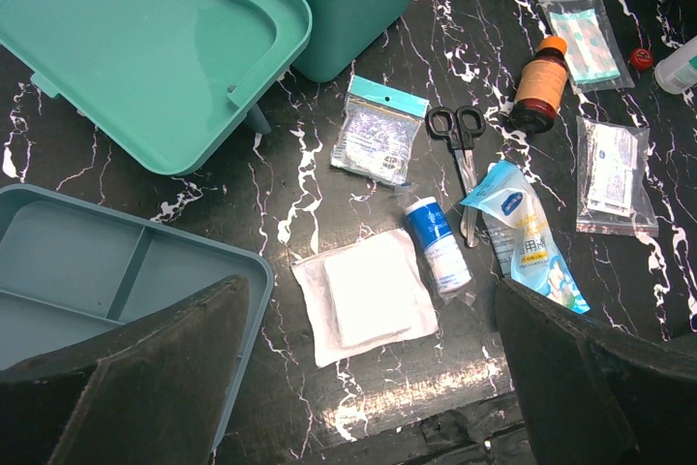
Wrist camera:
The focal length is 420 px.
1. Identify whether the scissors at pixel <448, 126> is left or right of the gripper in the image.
right
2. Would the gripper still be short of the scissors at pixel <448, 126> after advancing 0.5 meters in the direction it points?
no
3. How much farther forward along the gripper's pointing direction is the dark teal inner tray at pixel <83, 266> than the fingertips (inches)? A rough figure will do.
4 inches
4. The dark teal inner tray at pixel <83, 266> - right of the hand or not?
no
